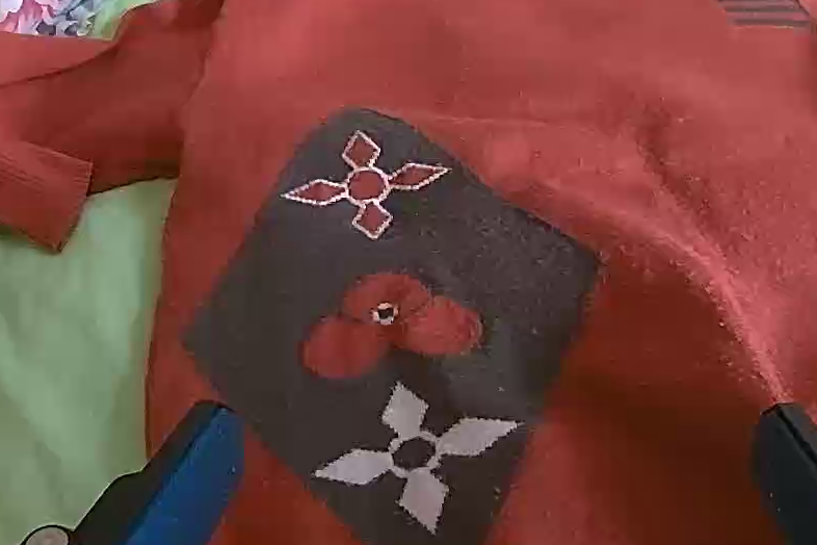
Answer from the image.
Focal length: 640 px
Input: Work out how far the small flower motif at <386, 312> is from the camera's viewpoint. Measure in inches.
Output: ~10.0 in
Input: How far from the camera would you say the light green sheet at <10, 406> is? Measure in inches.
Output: ~8.5 in
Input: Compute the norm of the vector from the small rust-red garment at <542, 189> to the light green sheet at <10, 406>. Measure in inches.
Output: ~10.6 in
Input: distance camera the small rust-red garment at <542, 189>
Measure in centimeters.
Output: ~29.5 cm
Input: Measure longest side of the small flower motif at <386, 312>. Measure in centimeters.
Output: ~6.3 cm
